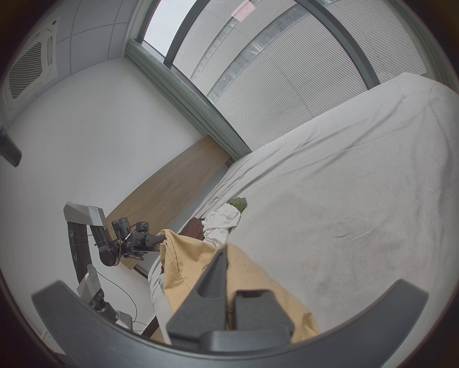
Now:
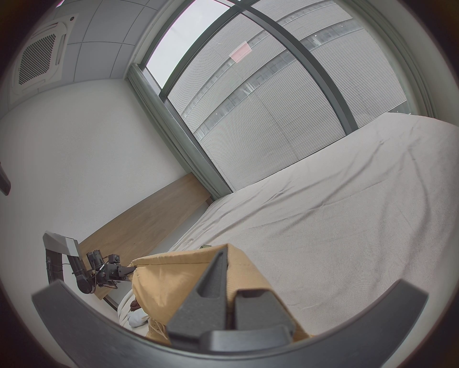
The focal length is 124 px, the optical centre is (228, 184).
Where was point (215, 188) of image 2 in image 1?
[234, 148]
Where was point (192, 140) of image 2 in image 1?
[206, 102]
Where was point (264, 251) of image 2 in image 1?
[299, 191]
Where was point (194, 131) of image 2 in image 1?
[206, 94]
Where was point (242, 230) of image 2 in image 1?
[271, 178]
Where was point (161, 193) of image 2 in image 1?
[181, 158]
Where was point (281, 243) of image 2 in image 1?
[316, 182]
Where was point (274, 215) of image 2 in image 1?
[304, 160]
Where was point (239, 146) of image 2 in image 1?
[256, 102]
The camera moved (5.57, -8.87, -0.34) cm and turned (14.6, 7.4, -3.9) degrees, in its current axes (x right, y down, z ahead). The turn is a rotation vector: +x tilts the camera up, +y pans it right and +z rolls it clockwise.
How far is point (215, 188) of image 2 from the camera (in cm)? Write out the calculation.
Same point in image 1: (234, 148)
Lens distortion: small
With the camera's turn undone = (234, 148) rotated by (-14.6, -7.4, 3.9) degrees = (219, 180)
Shift in y = 180 - 188 = -8 px, too small to triangulate
Depth by eye ~ 144.8 cm
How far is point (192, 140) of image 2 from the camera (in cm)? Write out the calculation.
Same point in image 1: (206, 102)
Lens distortion: too large to triangulate
Depth by eye ~ 142.5 cm
